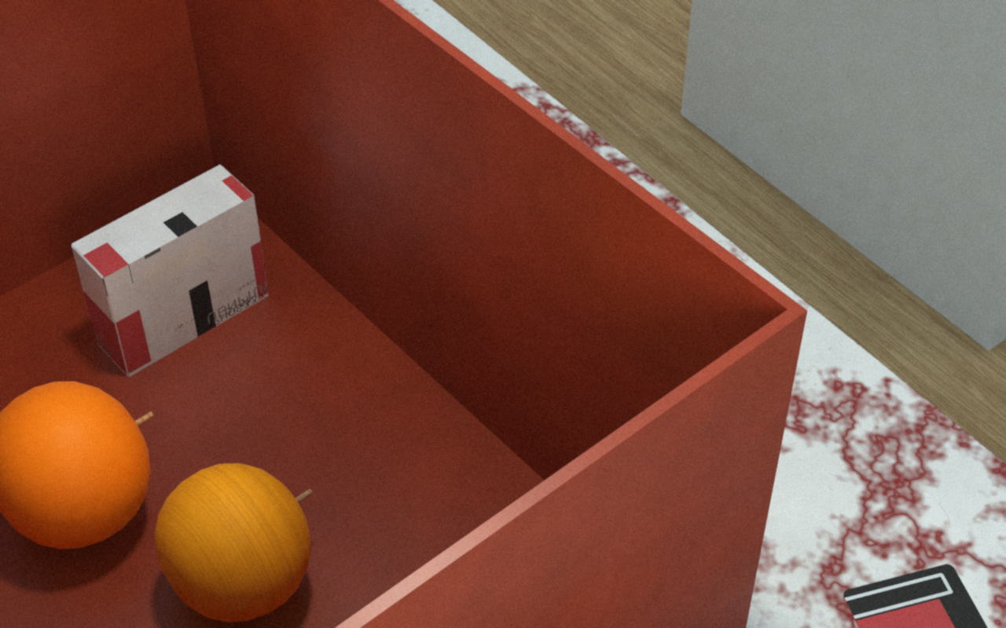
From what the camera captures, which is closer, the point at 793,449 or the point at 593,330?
the point at 593,330

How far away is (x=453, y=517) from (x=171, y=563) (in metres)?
0.137

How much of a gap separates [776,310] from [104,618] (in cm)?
34.3

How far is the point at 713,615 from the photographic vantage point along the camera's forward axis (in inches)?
27.02

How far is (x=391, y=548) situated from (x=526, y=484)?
7.1 centimetres

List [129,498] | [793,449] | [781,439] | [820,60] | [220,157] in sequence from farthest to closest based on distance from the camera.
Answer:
[820,60] → [220,157] → [793,449] → [129,498] → [781,439]

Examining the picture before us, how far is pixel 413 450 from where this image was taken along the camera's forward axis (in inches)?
31.82

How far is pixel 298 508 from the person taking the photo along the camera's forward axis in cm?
72.6

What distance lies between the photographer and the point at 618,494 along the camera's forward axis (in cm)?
55.8

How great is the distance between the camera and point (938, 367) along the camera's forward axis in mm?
2080

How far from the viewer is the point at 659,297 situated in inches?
25.04

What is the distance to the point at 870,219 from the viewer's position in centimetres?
215.9

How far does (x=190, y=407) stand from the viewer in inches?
32.54

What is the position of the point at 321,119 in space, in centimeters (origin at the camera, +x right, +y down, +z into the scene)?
(-8.4, -9.0, 79.0)

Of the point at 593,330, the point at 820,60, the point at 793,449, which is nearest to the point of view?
the point at 593,330

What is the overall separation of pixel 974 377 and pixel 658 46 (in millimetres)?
727

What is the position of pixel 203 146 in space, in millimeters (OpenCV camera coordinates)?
(-161, -90, 914)

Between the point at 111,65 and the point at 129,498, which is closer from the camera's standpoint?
the point at 129,498

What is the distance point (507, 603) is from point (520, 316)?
205 mm

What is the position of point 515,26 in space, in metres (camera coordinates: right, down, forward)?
(0.018, -0.430, 2.533)

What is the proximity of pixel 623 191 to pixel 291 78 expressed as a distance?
0.769 ft

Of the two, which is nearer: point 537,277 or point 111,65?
point 537,277

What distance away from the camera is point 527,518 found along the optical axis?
1.717 feet
